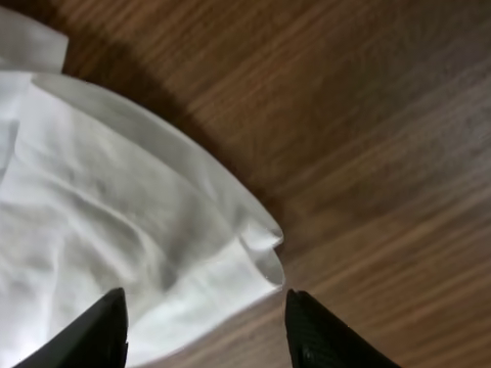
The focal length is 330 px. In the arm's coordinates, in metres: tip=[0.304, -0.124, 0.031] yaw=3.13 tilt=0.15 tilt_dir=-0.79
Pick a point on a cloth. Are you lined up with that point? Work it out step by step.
Cloth: at (263, 255)
Going straight down, the gripper lands at: (223, 247)
Offset right in the picture ≈ 0.015 m
Offset up in the picture ≈ -0.004 m
Picture right, in the arm's axes = (cos(yaw), sin(yaw)) = (cos(3.13), sin(3.13)) = (-1.000, 0.012)
Picture up, in the arm's axes = (-sin(yaw), cos(yaw)) = (-0.012, -1.000)
Move = offset right × picture right + offset up × picture up = 0.015 × (-1.000, 0.012) + (-0.004) × (-0.012, -1.000) = (-0.015, 0.004) m
Target = tip + move = (0.304, -0.124) + (-0.015, 0.004) = (0.289, -0.120) m
Distance to move = √((-0.015)² + 0.004²) = 0.016 m
Lined up (within 0.02 m)? 0.016 < 0.02, so yes
